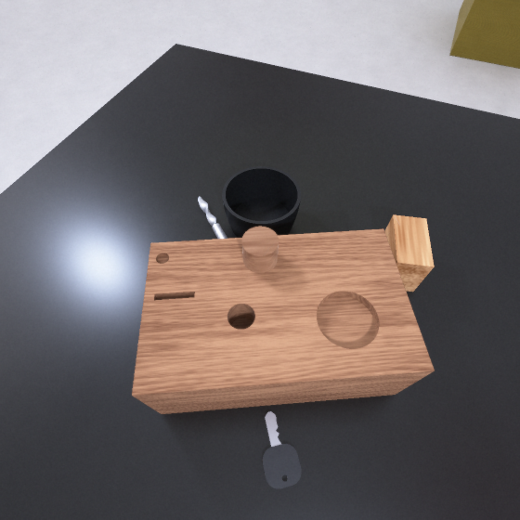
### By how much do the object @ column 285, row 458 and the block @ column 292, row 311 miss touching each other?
0.5 cm

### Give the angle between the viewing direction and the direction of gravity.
33°

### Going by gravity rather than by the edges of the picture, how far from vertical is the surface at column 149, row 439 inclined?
90°

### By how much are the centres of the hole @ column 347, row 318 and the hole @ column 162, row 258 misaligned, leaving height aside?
14.6 cm

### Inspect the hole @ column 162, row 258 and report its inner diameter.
1.0 cm

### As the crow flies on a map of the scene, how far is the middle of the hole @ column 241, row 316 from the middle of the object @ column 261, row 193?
14.7 cm

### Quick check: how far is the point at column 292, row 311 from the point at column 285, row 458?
11.2 cm

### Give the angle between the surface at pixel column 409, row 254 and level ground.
0°

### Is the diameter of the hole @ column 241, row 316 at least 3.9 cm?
no

